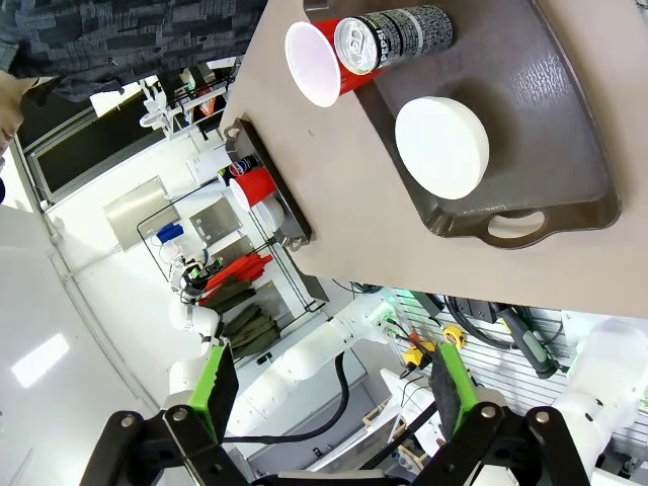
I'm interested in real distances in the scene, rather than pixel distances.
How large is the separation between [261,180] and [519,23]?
78.3 cm

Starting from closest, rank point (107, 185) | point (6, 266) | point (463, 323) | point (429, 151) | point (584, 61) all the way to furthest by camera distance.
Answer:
point (584, 61)
point (429, 151)
point (463, 323)
point (6, 266)
point (107, 185)

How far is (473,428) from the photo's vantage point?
8.2cm

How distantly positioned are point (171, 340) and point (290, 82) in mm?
3681

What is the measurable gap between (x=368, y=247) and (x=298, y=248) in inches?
14.69

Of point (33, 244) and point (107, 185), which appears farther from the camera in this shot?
point (107, 185)

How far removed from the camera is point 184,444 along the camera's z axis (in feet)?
0.258

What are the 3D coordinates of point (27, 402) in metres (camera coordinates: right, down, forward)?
(-2.954, 1.514, 2.547)

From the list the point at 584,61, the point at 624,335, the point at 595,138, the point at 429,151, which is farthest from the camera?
the point at 624,335

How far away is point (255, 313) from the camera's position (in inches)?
156.67

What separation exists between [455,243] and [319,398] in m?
4.230

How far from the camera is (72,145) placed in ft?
10.326

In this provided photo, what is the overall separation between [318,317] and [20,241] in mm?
3397

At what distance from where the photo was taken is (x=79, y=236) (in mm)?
3272

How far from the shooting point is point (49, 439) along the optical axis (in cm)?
261.8

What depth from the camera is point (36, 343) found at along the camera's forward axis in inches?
108.10

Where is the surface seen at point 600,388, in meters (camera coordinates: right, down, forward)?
(0.407, 0.204, 0.405)

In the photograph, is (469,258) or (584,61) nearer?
(584,61)

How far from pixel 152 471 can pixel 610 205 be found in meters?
0.369

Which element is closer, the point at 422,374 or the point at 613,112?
the point at 613,112

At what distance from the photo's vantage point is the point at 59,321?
9.769 feet

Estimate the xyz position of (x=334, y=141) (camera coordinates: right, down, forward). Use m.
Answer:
(0.017, -0.191, 0.628)

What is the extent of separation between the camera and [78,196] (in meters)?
3.233
